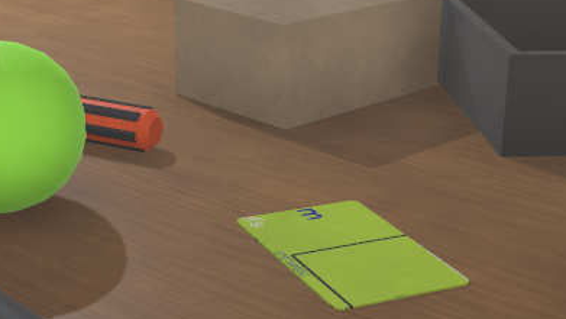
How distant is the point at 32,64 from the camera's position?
0.459 m

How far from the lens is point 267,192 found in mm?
507

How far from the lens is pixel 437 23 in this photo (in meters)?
0.648

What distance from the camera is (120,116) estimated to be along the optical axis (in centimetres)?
54.4

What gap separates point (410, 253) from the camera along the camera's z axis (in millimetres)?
448

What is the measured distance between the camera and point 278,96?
58.1 centimetres

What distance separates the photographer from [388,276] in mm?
428
